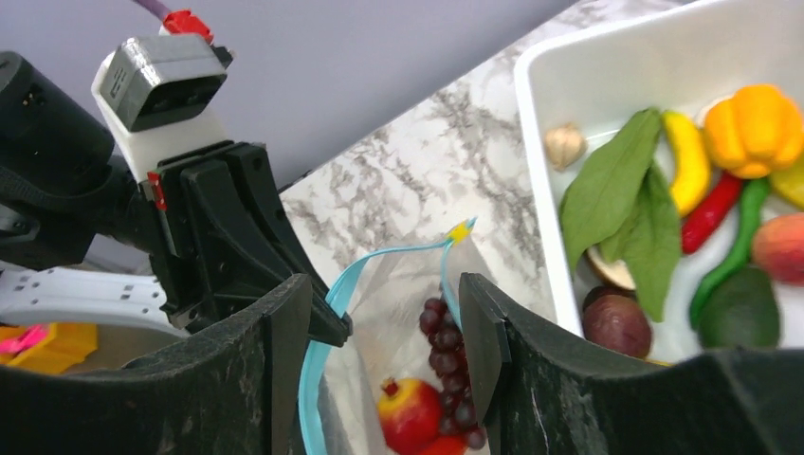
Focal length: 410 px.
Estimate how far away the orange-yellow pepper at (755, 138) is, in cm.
40.5
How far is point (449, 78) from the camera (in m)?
0.73
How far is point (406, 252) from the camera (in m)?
0.56
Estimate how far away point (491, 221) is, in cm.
53.3
